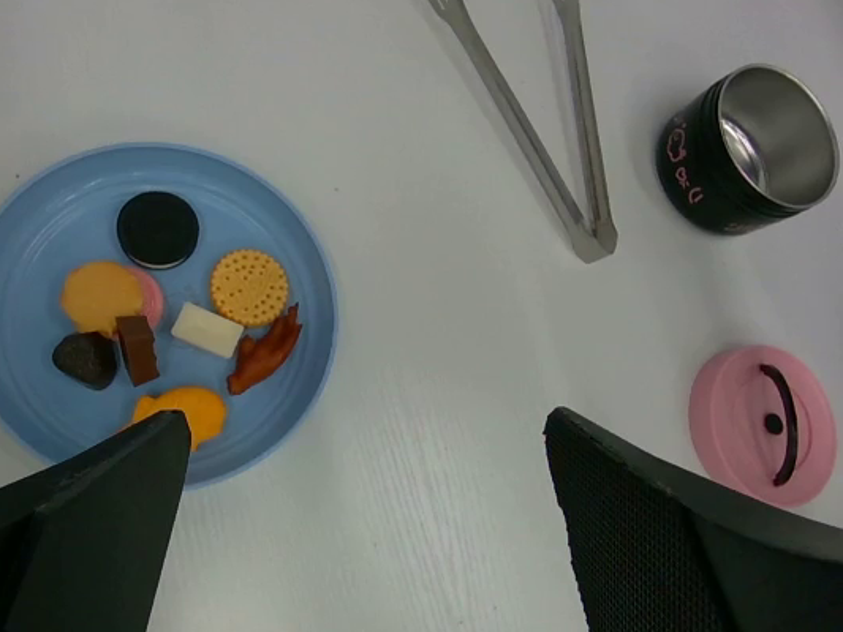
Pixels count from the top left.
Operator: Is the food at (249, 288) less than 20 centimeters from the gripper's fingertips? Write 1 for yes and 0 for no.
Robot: 0
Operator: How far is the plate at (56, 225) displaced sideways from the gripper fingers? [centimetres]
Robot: left by 17.4 centimeters
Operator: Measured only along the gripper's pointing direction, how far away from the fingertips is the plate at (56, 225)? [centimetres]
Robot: approx. 19.4 centimeters
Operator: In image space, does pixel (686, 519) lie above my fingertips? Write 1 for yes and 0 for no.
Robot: 0
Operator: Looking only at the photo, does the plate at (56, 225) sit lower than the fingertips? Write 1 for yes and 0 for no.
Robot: 0
